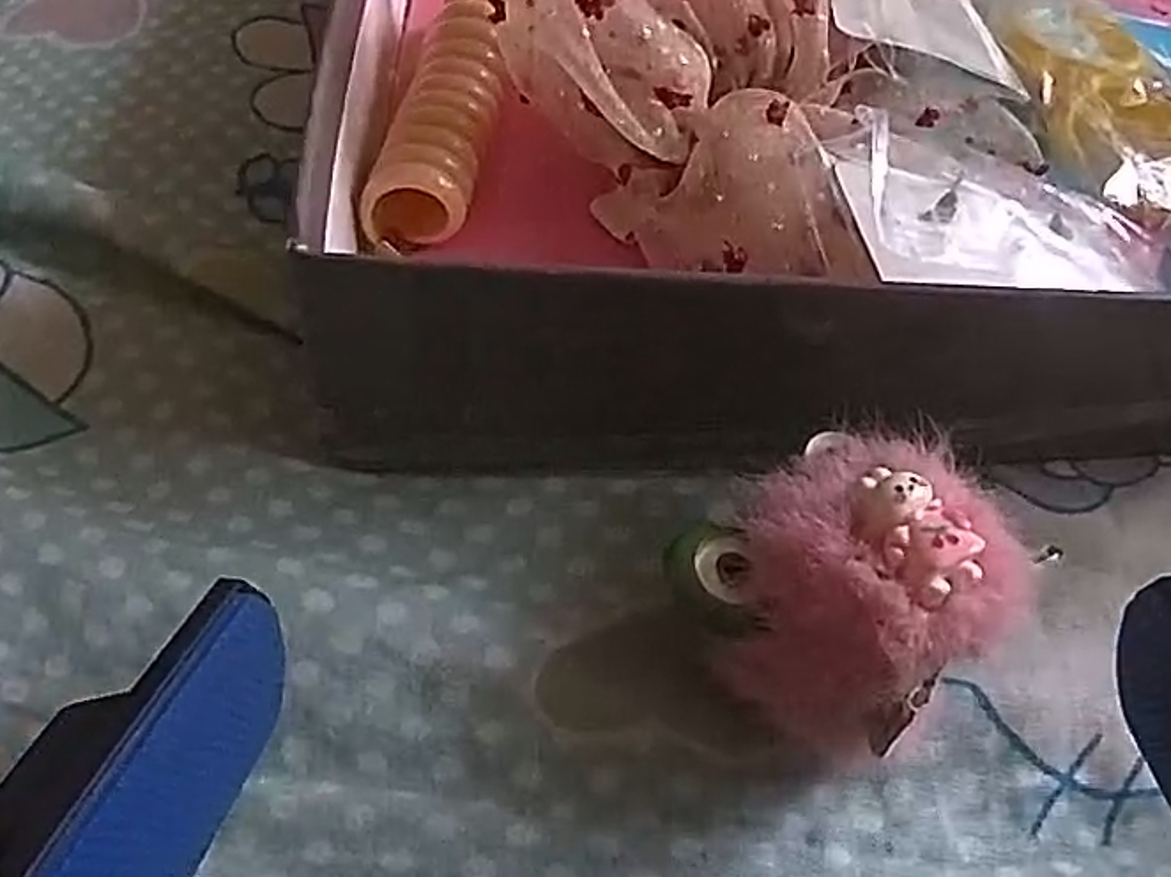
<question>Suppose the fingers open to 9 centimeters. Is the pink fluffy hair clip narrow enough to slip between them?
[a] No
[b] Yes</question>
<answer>b</answer>
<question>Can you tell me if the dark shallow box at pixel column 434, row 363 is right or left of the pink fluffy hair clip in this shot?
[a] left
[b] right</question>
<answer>a</answer>
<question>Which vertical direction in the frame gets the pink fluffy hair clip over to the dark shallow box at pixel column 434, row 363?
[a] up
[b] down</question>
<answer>a</answer>
